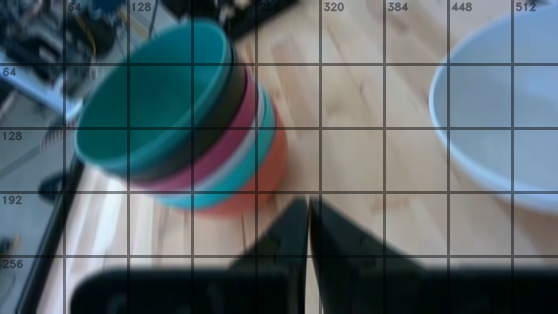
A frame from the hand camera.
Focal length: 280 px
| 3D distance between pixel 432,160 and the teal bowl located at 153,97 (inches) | 11 |
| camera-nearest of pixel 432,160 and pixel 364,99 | pixel 432,160 |
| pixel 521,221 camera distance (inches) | 8 |
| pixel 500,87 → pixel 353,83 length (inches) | 6 |
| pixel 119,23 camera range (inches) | 36 |
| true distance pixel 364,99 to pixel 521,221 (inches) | 7 |
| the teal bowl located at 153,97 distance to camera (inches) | 11 |
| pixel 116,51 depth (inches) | 141 |
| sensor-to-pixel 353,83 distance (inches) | 14 |
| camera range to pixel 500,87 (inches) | 9 |
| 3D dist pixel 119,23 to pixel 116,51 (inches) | 127 |
